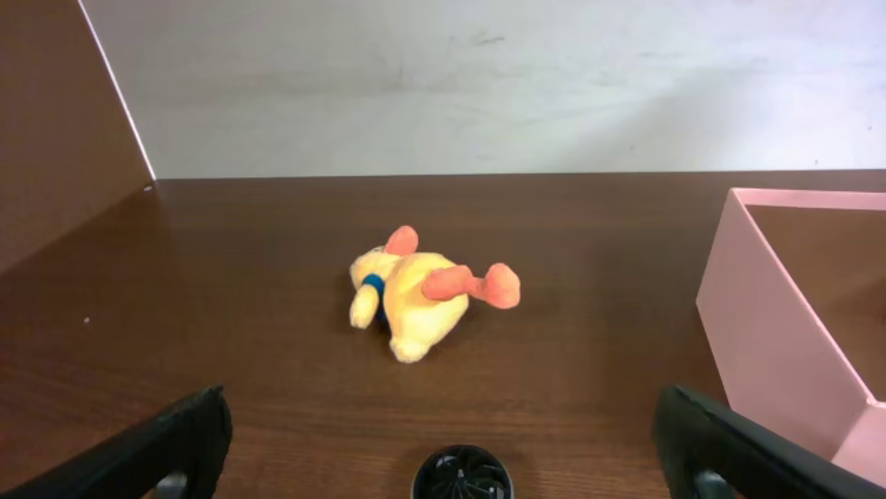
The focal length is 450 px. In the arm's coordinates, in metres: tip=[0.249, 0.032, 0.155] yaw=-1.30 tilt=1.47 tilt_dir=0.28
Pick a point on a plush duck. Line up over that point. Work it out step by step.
Plush duck: pixel (414, 294)
Spot straight below the gripper: below the picture
Gap right in the picture ≈ -0.028 m
Gap up in the picture ≈ 0.189 m
Picture right, in the arm's axes = (cos(yaw), sin(yaw)) = (cos(-1.30), sin(-1.30)) = (0.267, -0.964)
Picture up, in the arm's axes = (-sin(yaw), cos(yaw)) = (0.964, 0.267)
Move = gap right × picture right + gap up × picture up = -0.028 × (0.267, -0.964) + 0.189 × (0.964, 0.267) = (0.175, 0.077) m
Target = tip + move = (0.249, 0.032) + (0.175, 0.077) = (0.424, 0.109) m
Length of the move = √(0.175² + 0.077²) = 0.191 m
Lined up before moving (within 0.02 m)? 0.191 ≥ 0.02, so no
